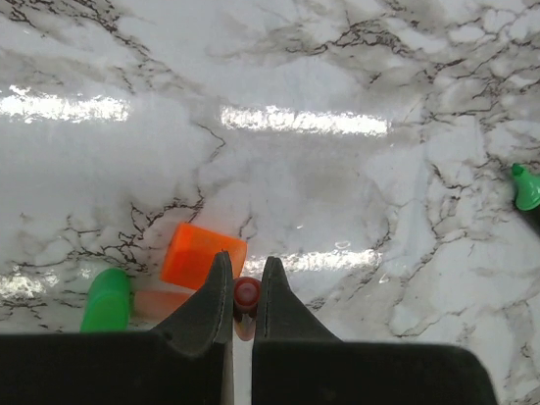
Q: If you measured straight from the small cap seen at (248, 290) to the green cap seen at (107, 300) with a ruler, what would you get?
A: ~5.7 cm
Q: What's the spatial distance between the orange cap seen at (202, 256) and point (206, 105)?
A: ~6.4 cm
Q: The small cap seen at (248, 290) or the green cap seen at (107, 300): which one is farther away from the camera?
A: the green cap
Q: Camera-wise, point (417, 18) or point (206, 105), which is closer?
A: point (206, 105)
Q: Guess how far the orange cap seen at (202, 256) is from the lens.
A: ~15.9 cm
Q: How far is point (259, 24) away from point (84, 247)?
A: ~12.0 cm
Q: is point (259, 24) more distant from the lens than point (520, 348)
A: no
